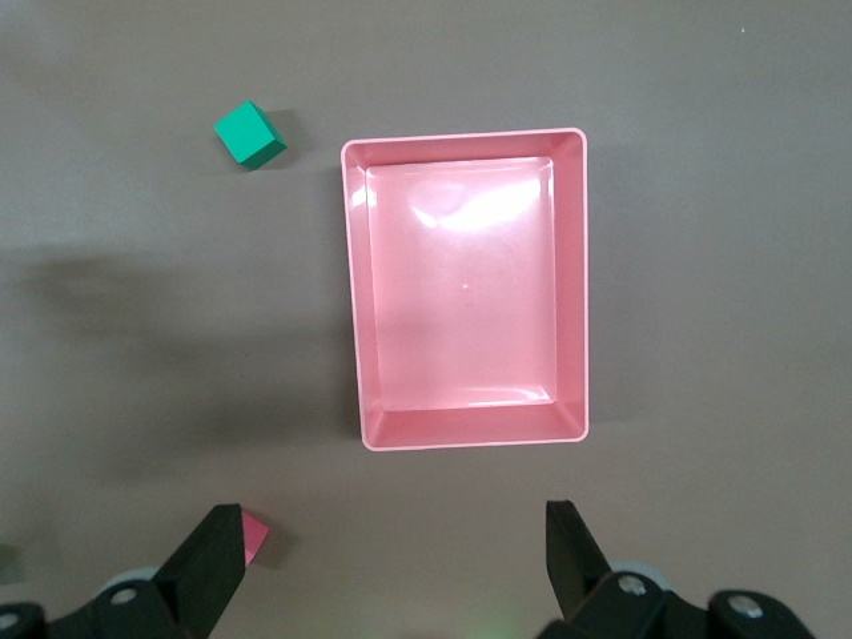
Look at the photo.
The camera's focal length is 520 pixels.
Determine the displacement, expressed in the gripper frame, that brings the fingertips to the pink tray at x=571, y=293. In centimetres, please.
17.2 cm to the right, 4.3 cm up and 41.0 cm forward to reach the pink tray.

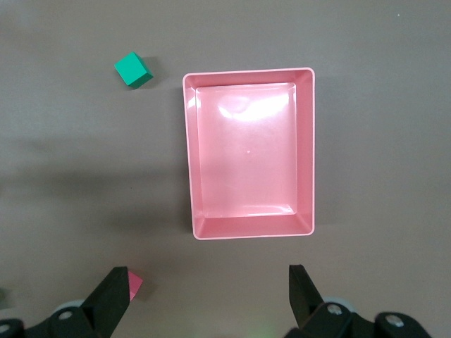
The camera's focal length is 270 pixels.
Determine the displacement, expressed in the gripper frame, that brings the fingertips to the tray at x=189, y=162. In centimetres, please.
5.8 cm to the left, 3.2 cm up and 37.4 cm forward to reach the tray.

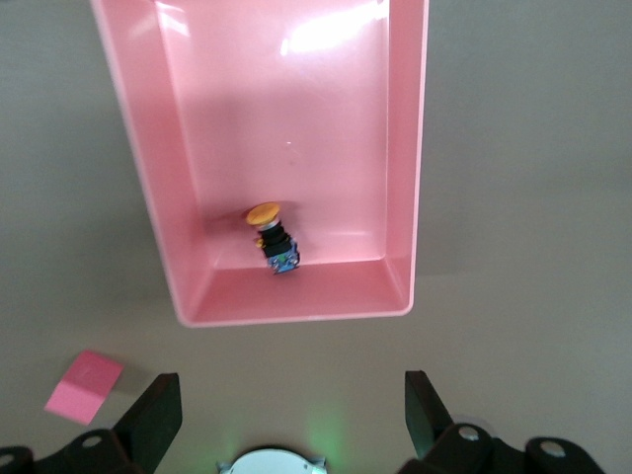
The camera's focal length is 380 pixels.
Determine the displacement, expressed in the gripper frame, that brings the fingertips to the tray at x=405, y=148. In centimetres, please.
9.4 cm to the right, 12.1 cm up and 20.9 cm forward to reach the tray.

